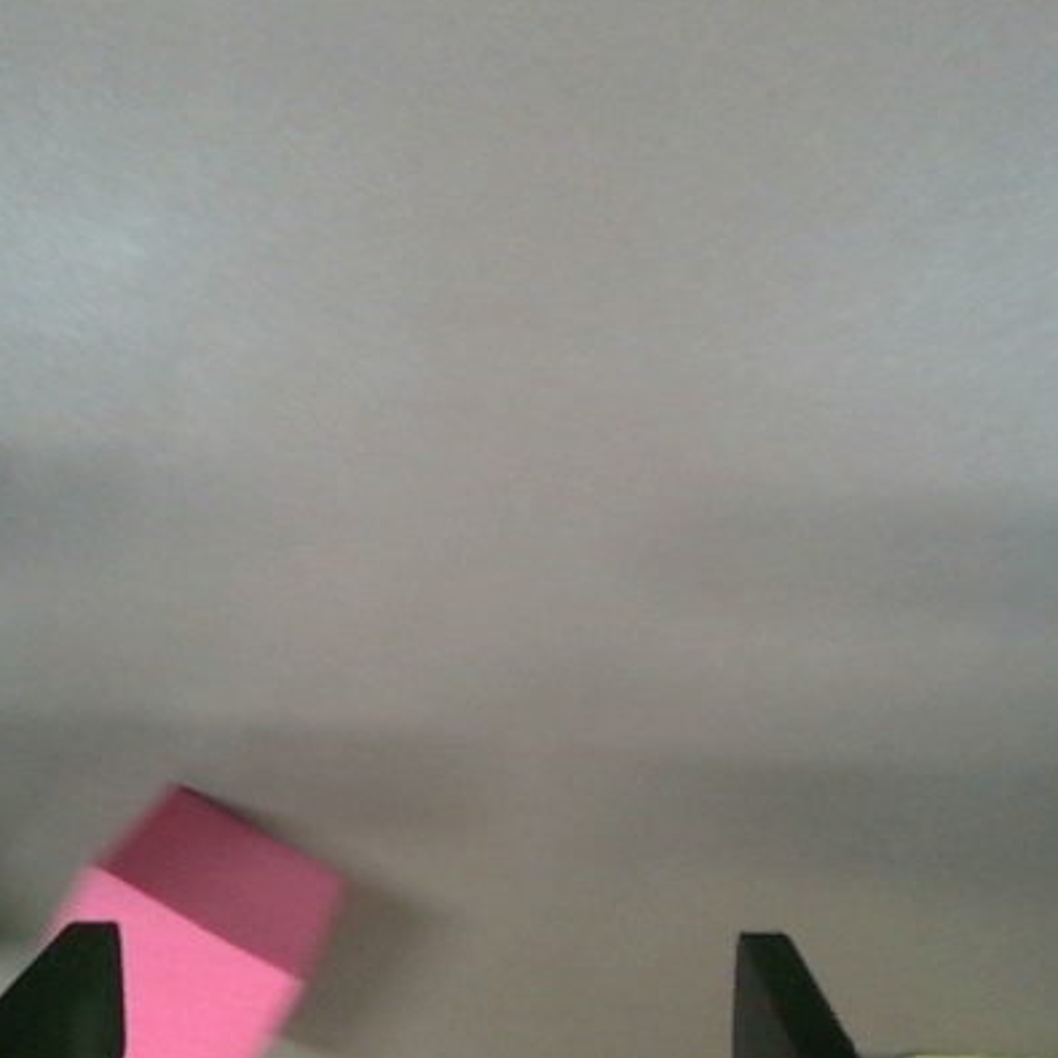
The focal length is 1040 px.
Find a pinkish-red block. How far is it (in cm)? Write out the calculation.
Location: (223, 914)
Edge pixels: (68, 901), (279, 1023)
Apparent size = sqrt((279 - 68)^2 + (1023 - 901)^2) = 244 px
True size ≈ 6.1 cm
Distance from the camera = focal length * true size / apparent size = 1040 * 6.1 / 244 = 26.0 cm
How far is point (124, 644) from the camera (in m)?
0.307
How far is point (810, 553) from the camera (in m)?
0.290
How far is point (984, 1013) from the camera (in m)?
0.311
